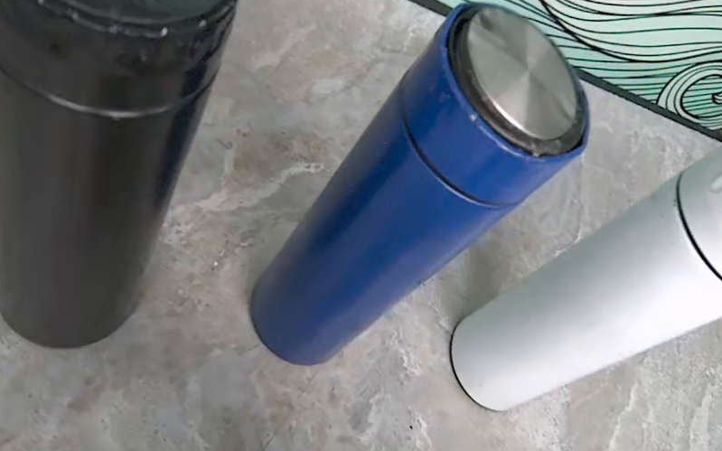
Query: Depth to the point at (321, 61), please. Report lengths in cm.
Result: approximately 47.6 centimetres
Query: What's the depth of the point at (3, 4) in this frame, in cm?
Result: approximately 14.3 centimetres
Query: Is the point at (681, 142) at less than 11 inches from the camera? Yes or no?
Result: no
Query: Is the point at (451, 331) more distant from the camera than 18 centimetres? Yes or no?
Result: yes
